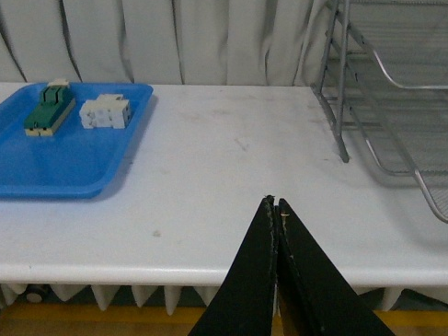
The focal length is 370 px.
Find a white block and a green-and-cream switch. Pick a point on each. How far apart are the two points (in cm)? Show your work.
White block: at (104, 111), depth ≈ 62.8 cm
Green-and-cream switch: at (50, 108), depth ≈ 64.3 cm
Difference in the image plane ≈ 10.2 cm
Depth difference = 64.3 - 62.8 = 1.5 cm
Distance = sqrt(difference in the image plane^2 + depth difference^2) = sqrt(10.2^2 + 1.5^2) = 10.3 cm
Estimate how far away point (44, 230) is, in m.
0.442
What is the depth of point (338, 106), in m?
0.605
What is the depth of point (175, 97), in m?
0.757
